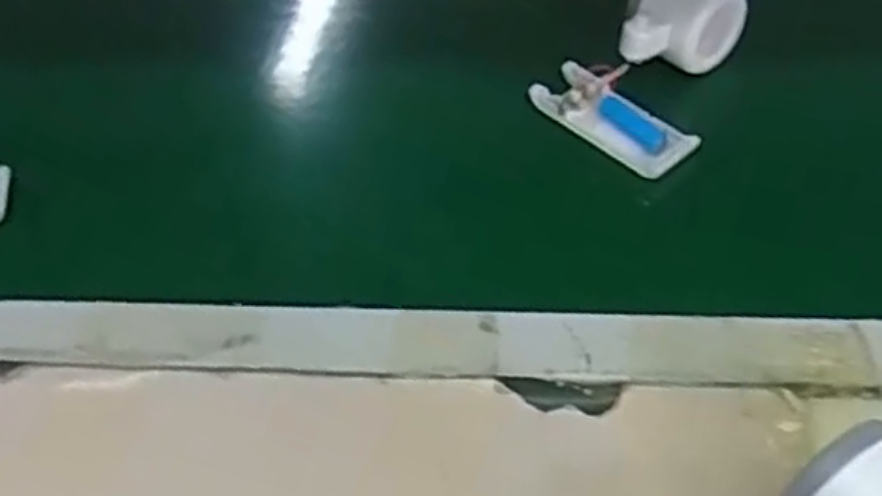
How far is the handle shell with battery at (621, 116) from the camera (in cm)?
59.9
